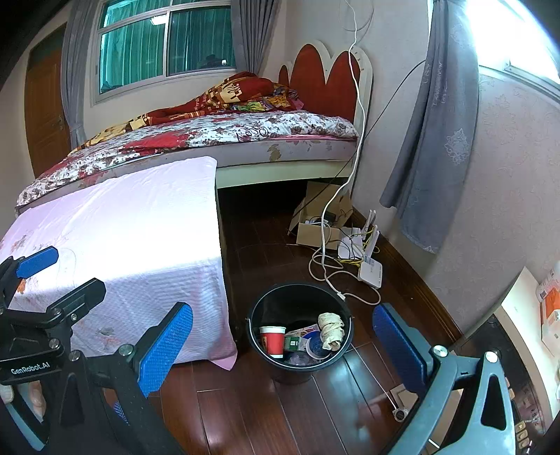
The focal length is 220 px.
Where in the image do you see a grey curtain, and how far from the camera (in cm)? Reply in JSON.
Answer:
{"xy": [434, 140], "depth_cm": 45.7}

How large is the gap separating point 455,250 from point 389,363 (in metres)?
0.473

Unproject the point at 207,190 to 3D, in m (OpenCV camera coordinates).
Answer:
(-0.186, -0.126, 0.503)

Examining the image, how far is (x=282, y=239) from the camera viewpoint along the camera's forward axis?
1.065 m

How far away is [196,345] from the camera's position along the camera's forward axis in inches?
19.12

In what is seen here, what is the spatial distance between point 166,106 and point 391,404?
8.744 ft

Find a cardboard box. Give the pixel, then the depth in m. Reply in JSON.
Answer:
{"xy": [315, 235], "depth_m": 0.982}

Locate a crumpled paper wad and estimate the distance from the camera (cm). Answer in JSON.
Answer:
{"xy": [331, 331], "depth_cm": 44.8}

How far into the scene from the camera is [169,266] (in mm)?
322

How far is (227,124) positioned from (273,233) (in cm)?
58.5

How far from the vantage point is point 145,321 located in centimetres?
37.8

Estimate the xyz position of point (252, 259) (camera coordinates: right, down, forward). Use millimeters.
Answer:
(-132, 80, 954)

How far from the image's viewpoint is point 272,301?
54.8 cm

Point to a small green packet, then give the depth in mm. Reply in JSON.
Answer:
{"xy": [292, 344], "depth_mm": 514}

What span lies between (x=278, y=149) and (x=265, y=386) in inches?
35.08

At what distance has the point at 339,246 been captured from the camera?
989 millimetres

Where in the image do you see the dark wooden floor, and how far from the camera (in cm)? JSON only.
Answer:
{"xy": [266, 420], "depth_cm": 45.3}

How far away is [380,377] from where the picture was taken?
55.0cm

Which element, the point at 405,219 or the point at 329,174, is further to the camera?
the point at 329,174

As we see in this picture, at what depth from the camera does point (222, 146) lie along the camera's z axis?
0.776 m

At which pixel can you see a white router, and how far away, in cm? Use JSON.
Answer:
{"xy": [371, 271], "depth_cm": 86.5}

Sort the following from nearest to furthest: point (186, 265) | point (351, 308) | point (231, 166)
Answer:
1. point (186, 265)
2. point (351, 308)
3. point (231, 166)

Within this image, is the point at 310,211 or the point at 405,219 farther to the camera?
the point at 310,211
